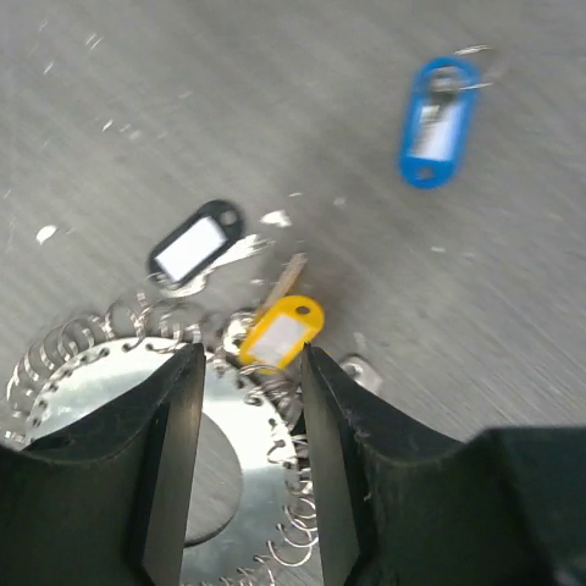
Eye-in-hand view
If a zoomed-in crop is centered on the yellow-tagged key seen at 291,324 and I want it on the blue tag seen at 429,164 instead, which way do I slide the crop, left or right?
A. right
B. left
A.
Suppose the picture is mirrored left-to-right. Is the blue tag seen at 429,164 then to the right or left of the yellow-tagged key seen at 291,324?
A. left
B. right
A.
